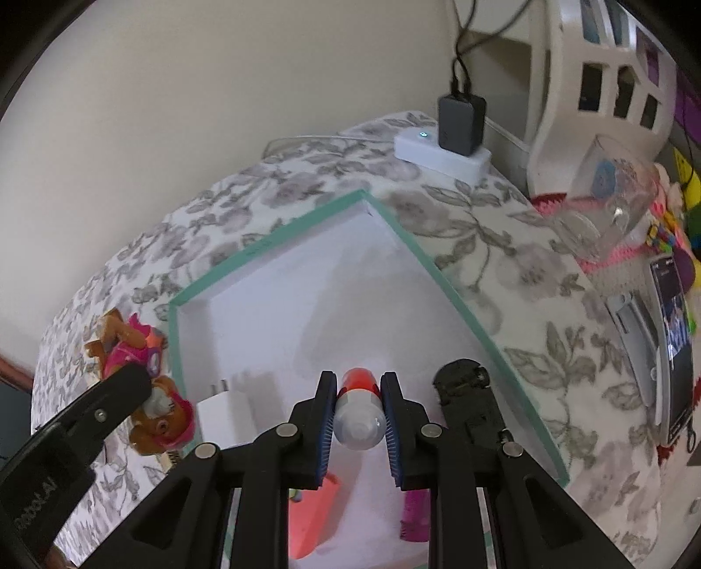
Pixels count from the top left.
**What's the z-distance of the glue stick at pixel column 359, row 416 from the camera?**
Approx. 9.1 cm

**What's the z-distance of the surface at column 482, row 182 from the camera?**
Approx. 25.7 cm

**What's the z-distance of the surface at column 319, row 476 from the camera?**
Approx. 6.5 cm

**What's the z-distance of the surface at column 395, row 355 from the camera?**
Approx. 18.9 cm

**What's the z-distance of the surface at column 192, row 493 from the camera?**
Approx. 4.5 cm

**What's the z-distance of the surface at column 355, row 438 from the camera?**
Approx. 8.8 cm

